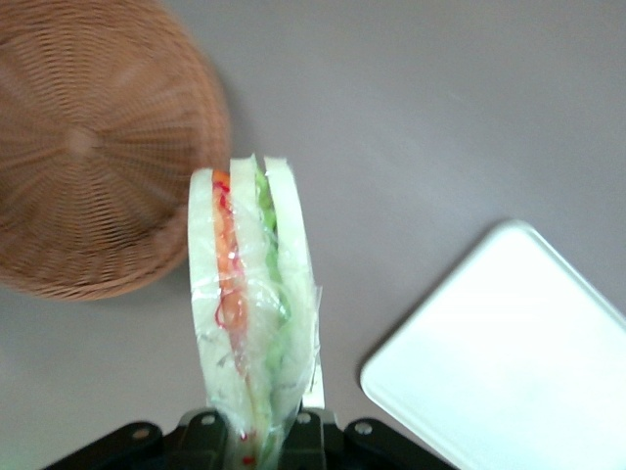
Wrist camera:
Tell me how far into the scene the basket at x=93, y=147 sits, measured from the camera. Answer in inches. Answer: 14.3 inches
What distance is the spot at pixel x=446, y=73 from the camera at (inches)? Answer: 15.1 inches
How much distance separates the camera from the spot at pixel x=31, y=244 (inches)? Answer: 14.6 inches
